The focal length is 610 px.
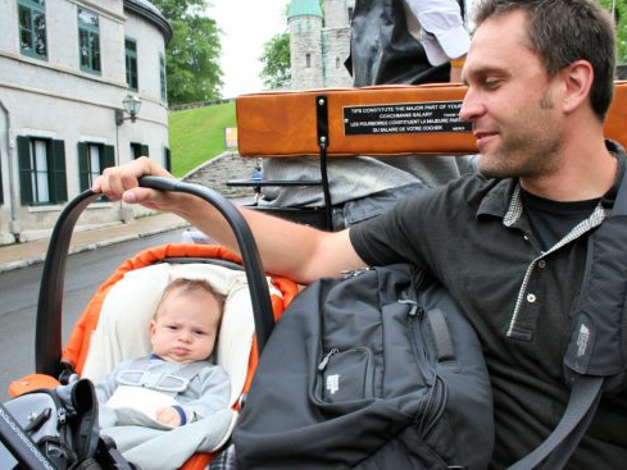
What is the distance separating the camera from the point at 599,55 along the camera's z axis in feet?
5.26

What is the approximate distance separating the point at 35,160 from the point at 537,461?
1683 cm

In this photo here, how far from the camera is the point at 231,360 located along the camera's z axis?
2.08 meters

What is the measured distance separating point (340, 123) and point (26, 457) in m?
1.67

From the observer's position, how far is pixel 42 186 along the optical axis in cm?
1628

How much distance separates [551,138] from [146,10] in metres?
21.9

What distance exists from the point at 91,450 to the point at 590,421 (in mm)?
1147

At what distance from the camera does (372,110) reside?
7.80 ft

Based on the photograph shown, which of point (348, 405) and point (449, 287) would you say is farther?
point (449, 287)

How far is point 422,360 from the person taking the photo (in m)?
1.46

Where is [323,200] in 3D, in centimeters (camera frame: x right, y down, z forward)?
(4, -15, 255)

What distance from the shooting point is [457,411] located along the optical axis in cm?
132

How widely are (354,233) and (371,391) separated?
83 cm

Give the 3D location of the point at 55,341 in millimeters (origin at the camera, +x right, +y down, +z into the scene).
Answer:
(-838, 347, 2018)

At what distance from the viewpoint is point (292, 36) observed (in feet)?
165

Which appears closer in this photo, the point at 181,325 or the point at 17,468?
the point at 17,468

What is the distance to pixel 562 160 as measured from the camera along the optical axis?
5.40 ft

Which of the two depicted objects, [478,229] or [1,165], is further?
[1,165]

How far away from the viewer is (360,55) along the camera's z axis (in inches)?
126

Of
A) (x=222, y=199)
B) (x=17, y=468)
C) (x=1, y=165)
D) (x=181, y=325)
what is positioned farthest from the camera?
(x=1, y=165)

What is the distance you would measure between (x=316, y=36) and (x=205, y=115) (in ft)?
38.4

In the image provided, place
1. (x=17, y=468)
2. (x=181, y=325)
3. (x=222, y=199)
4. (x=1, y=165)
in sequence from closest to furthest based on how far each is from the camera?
(x=17, y=468) → (x=222, y=199) → (x=181, y=325) → (x=1, y=165)

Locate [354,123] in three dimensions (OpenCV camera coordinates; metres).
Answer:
(0.16, -0.44, 2.39)
